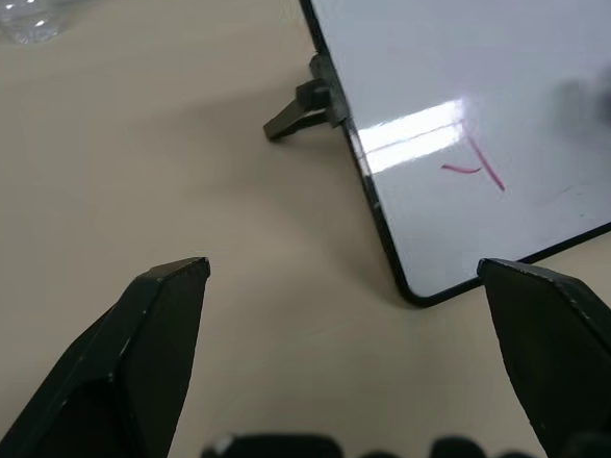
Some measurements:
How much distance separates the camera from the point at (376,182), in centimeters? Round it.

18

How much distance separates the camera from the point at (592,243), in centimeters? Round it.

21

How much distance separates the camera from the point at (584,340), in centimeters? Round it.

6

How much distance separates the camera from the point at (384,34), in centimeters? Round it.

19

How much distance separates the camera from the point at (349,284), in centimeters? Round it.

20

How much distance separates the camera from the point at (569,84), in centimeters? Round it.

20

